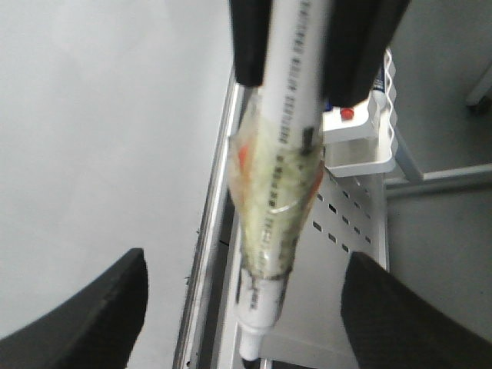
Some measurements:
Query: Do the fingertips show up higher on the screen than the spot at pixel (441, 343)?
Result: Yes
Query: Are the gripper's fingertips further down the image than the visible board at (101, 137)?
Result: Yes
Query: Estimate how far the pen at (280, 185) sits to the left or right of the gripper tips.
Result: 8 millimeters to the right
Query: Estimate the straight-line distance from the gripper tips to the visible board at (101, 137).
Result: Around 142 millimeters
